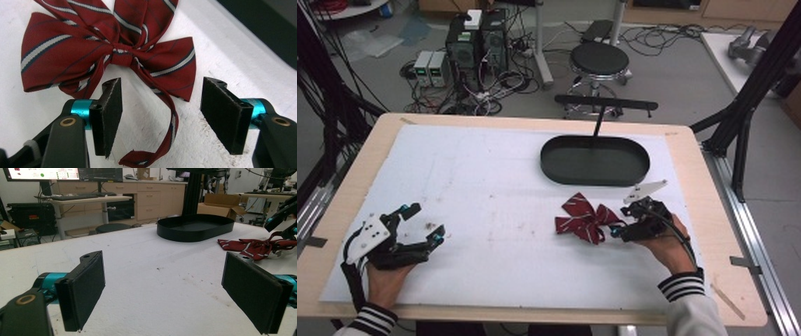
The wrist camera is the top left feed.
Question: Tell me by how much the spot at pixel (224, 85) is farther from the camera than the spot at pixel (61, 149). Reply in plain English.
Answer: It's 3.4 centimeters farther away.

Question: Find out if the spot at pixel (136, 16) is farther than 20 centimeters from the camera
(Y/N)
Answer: N

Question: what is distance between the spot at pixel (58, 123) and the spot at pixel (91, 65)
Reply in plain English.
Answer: Around 5.9 centimeters, point to point.

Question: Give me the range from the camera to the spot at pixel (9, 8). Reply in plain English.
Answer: 15.6 centimeters, roughly.

